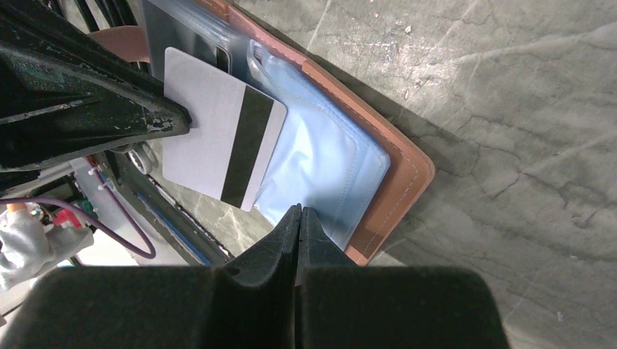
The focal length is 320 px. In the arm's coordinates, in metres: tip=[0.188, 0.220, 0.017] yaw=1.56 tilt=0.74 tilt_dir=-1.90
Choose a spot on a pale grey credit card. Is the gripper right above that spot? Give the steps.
Pale grey credit card: pixel (215, 158)
Going straight down, the gripper lands at: (313, 203)
Offset right in the picture ≈ -0.046 m
Offset up in the picture ≈ 0.017 m
Picture right, in the arm's axes = (cos(yaw), sin(yaw)) = (cos(1.56), sin(1.56)) = (0.011, 1.000)
Picture up, in the arm's axes = (-sin(yaw), cos(yaw)) = (-1.000, 0.011)
Move = offset right × picture right + offset up × picture up = -0.046 × (0.011, 1.000) + 0.017 × (-1.000, 0.011) = (-0.018, -0.046) m
Target = tip + move = (0.188, 0.220) + (-0.018, -0.046) = (0.170, 0.174) m
Distance to move = √((-0.018)² + (-0.046)²) = 0.049 m
Lined up (within 0.02 m)? 0.049 ≥ 0.02, so no
